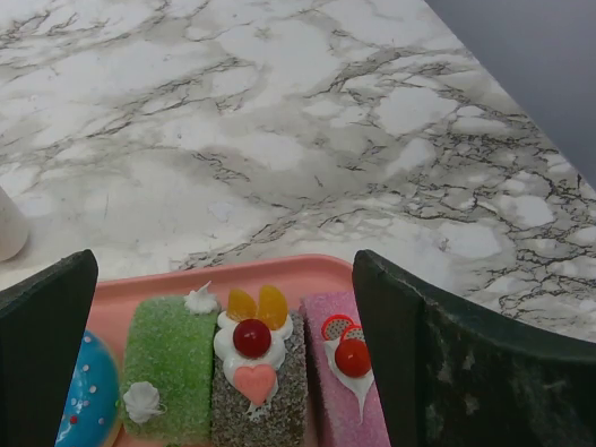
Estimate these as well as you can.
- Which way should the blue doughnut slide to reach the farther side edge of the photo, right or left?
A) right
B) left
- A
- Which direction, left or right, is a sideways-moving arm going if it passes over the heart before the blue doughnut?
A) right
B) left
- B
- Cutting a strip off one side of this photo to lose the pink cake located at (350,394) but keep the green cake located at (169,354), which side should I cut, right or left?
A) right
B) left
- A
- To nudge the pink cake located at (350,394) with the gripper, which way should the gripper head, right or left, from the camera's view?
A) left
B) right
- B
